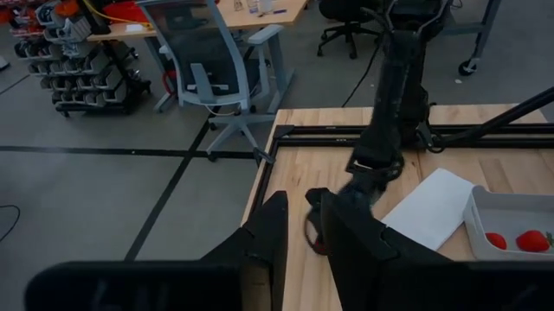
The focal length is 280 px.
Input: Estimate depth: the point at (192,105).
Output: 2.87m
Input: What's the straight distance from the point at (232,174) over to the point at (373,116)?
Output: 1.67m
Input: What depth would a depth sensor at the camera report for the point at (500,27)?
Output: 2.78m
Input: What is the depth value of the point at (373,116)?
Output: 0.48m
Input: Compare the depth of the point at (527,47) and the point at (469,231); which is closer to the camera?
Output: The point at (469,231)
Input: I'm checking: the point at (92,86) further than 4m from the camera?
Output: No
